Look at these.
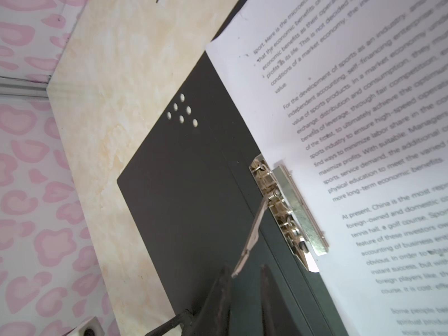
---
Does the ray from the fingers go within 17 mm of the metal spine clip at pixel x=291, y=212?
no

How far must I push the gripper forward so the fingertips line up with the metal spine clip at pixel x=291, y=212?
about 61 mm

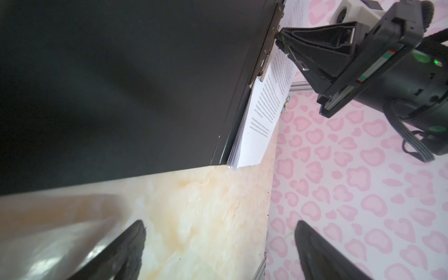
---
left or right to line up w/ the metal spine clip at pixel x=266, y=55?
right

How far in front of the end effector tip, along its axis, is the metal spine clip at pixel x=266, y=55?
about 173 mm

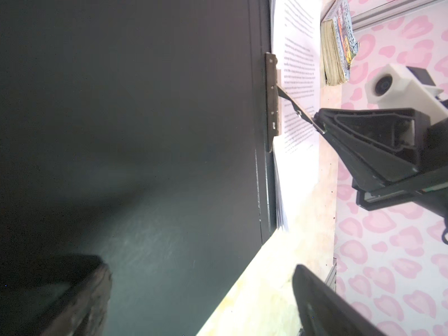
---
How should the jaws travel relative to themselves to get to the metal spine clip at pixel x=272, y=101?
right by 87 mm, up by 54 mm, forward by 165 mm

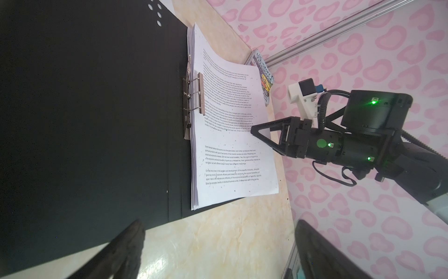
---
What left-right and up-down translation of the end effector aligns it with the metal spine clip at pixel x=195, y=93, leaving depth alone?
left by 35 mm, up by 36 mm

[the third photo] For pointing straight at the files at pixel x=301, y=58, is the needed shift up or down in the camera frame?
up

